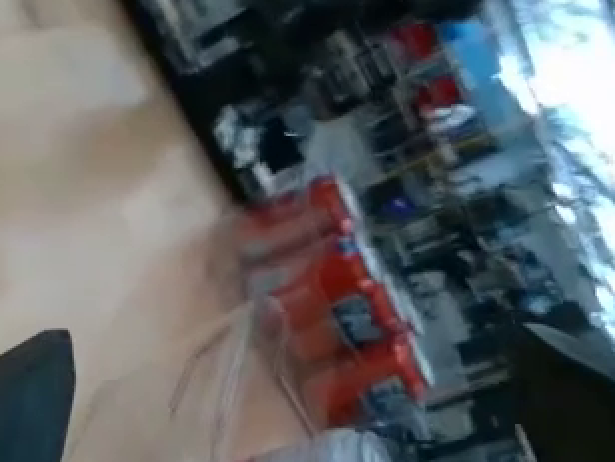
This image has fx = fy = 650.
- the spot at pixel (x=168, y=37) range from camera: 708 mm
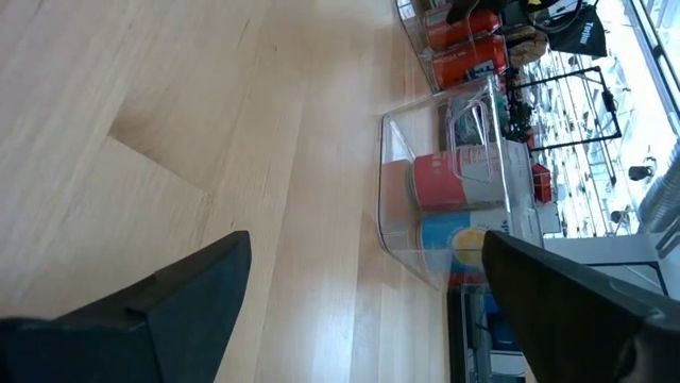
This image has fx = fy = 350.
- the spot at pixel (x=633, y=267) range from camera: 3311 mm
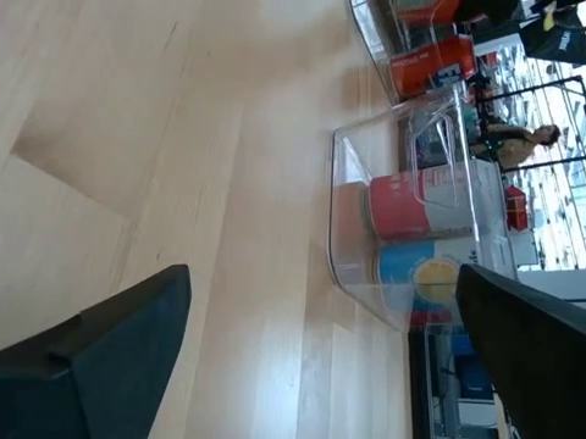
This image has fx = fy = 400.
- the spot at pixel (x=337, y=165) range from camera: 344 mm
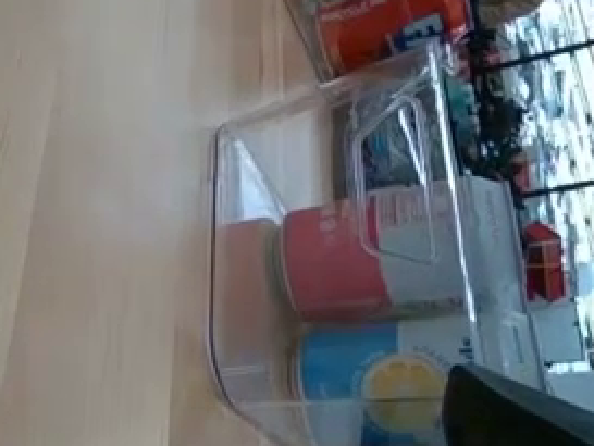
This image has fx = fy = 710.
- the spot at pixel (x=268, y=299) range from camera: 375 mm
